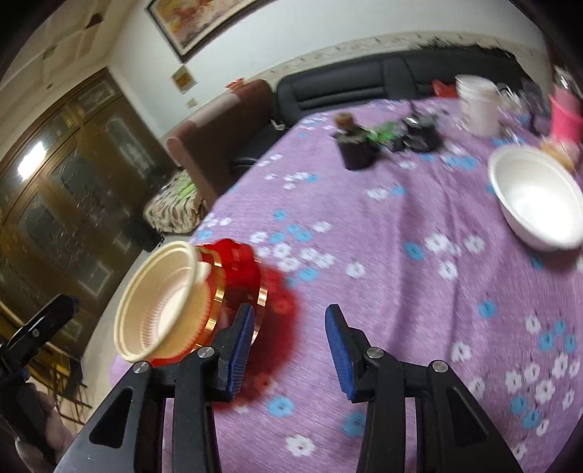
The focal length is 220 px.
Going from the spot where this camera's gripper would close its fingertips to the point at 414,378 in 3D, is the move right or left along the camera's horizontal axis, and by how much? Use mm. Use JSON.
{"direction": "right", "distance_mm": 46}

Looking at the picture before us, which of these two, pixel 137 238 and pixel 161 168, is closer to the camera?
pixel 137 238

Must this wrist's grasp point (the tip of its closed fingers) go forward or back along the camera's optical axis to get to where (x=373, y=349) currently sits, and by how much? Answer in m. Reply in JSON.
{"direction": "back", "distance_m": 0.051}

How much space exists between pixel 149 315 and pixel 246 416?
6.72 inches

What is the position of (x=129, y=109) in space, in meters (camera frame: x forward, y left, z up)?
(2.075, 2.226, 1.994)

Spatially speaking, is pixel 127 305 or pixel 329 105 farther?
pixel 329 105

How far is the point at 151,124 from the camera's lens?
2407 mm

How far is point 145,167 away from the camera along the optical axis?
253.3cm

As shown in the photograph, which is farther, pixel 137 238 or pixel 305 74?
pixel 137 238

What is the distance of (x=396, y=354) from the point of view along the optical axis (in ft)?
0.508

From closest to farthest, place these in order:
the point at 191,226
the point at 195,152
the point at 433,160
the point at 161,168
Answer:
the point at 433,160
the point at 195,152
the point at 191,226
the point at 161,168

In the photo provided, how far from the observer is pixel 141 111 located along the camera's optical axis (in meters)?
2.208

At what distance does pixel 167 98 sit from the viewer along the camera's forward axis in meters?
1.963

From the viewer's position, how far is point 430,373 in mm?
62

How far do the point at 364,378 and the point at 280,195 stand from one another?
0.343 meters

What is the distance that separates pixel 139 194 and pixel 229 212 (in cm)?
297.7

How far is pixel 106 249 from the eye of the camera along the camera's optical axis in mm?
2223

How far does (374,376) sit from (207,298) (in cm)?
14.3

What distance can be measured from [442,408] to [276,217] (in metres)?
0.325

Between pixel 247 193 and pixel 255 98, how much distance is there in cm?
141.6

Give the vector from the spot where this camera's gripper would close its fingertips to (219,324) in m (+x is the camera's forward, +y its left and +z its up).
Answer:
(0.041, 0.057, -0.024)

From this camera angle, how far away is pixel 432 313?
0.162 meters

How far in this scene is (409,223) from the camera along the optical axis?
0.750ft

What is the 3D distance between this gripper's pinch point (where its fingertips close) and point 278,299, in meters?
0.119

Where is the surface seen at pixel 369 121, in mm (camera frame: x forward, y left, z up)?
(440, -192, 306)

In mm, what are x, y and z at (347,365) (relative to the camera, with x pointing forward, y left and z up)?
(75, -23, -43)

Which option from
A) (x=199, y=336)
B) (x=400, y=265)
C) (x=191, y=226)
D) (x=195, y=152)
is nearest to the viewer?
(x=199, y=336)
